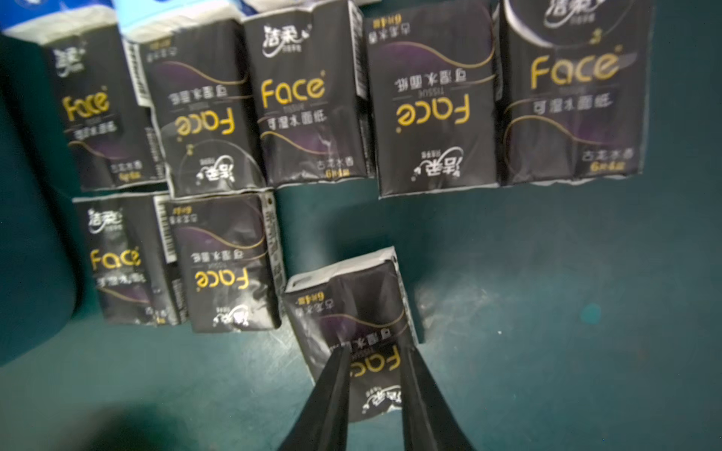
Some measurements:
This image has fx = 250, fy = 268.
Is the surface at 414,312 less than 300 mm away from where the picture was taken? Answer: yes
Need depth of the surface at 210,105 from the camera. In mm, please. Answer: Estimated at 103 mm.
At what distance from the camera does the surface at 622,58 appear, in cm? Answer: Somewhere near 8.4 cm.
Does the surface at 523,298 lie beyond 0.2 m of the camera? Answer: no
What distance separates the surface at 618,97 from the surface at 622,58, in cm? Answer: Looks like 1.1 cm.
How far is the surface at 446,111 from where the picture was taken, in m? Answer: It's about 0.093 m away.
